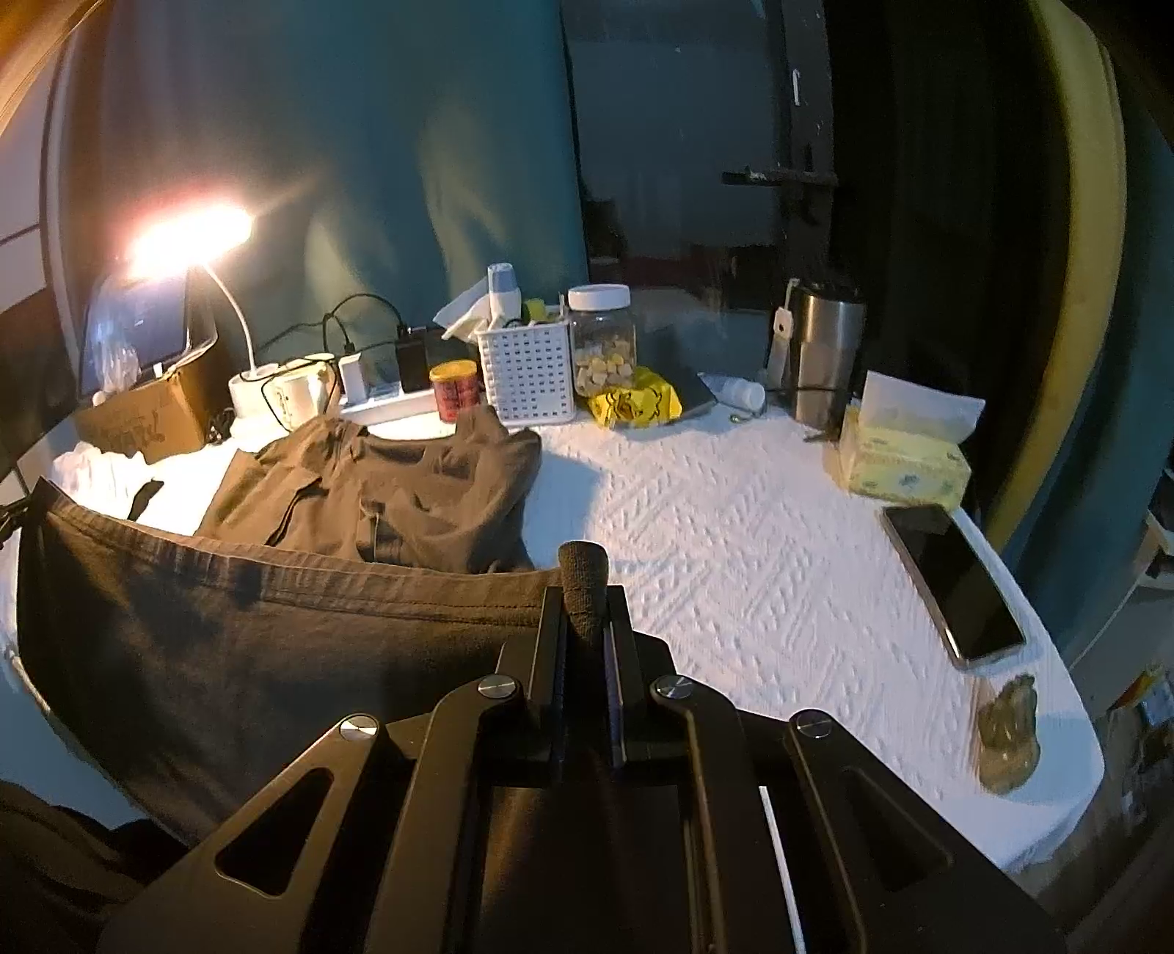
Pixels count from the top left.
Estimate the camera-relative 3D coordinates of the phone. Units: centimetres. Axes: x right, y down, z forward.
(26.8, 7.3, 24.3)
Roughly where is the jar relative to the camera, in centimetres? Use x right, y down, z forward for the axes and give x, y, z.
(1.9, -14.0, 44.5)
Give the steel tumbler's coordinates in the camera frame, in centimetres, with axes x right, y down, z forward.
(24.9, -13.0, 40.7)
